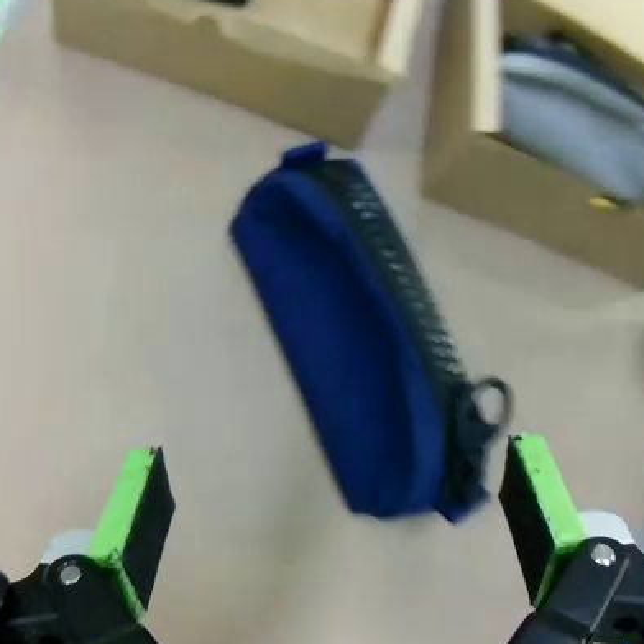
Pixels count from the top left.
Lengthwise, the navy pencil case @ (404, 431) comes in at around 22.3 centimetres.
Relative to the camera, the navy pencil case @ (404, 431) sits at a depth of 29.9 centimetres.
